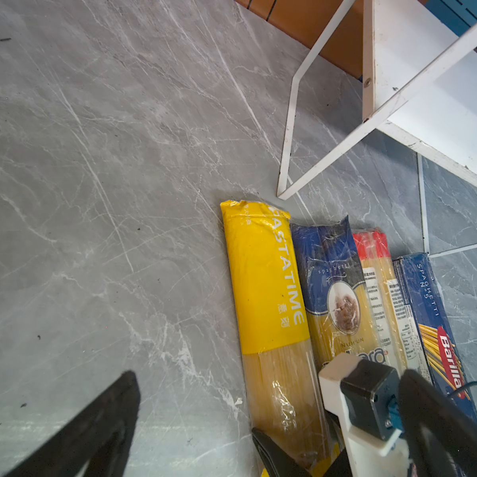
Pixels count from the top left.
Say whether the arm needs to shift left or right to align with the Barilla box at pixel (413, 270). right
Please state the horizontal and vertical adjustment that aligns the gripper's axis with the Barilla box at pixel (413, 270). right by 20.5 cm and down by 12.4 cm
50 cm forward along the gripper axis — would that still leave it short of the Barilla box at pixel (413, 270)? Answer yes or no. no
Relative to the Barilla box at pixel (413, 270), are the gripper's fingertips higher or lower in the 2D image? lower
